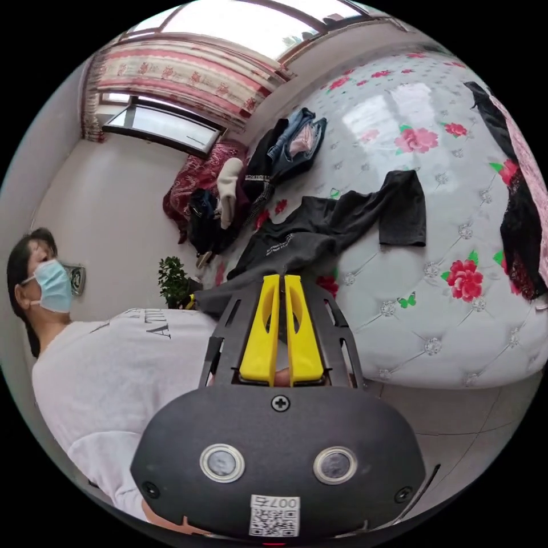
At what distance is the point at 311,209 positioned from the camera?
0.498 metres

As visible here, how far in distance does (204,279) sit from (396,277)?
4.907ft

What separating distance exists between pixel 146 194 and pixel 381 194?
2.126m

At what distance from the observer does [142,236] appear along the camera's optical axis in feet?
4.333

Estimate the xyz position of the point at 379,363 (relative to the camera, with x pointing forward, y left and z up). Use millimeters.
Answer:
(254, -208, -169)

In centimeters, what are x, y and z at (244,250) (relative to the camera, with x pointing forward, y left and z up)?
(80.2, 16.0, 14.9)

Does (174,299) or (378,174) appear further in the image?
(174,299)

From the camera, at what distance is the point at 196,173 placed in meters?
1.309

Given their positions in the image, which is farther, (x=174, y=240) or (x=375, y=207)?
(x=174, y=240)

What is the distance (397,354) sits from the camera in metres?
0.230

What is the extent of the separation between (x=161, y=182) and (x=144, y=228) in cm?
59.1

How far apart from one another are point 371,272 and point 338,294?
95mm

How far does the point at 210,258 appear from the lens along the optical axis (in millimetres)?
1400

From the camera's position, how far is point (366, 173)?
0.357 metres

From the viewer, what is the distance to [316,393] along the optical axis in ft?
0.154

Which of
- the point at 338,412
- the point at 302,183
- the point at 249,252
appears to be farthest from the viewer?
the point at 249,252

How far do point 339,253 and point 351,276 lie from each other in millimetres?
72

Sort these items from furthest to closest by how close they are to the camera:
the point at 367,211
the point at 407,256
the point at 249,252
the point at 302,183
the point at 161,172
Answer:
the point at 161,172
the point at 249,252
the point at 302,183
the point at 367,211
the point at 407,256

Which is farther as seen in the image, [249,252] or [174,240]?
[174,240]

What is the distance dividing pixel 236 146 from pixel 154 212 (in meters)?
1.183

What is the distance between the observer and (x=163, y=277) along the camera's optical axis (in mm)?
1227

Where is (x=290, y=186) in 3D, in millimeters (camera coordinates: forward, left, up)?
(649, -70, 418)

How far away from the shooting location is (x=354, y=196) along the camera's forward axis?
1.145 ft
